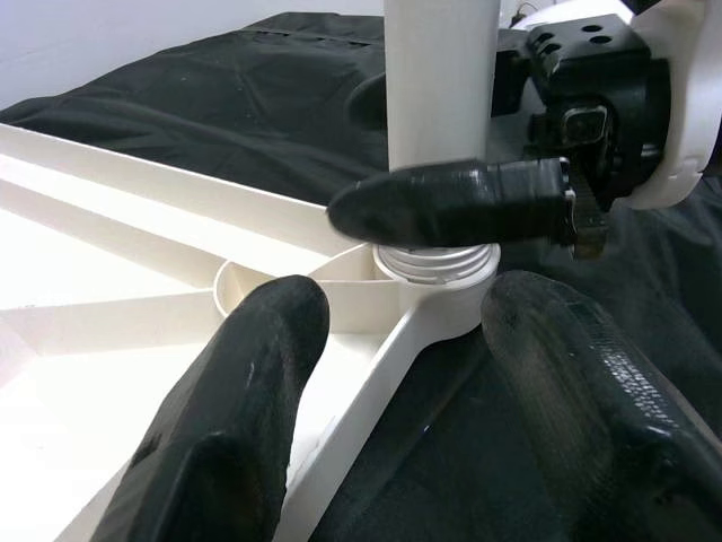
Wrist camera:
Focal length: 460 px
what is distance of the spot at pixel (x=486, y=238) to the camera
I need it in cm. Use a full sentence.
The camera sees the spot at pixel (x=486, y=238) at a depth of 13.1 centimetres.
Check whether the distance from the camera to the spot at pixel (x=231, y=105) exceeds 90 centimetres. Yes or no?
no
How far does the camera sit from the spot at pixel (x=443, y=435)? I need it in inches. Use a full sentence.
Seen from the camera, the spot at pixel (x=443, y=435) lies at a depth of 6.4 inches.
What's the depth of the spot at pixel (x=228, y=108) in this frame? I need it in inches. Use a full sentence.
The spot at pixel (x=228, y=108) appears at a camera distance of 15.3 inches.
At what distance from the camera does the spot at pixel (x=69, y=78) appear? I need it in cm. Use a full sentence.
The range from the camera to the spot at pixel (x=69, y=78) is 46.3 centimetres.
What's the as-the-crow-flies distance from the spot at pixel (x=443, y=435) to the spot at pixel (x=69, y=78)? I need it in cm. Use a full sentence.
In the real scene, the spot at pixel (x=443, y=435) and the spot at pixel (x=69, y=78) are separated by 51.4 centimetres, point to point.
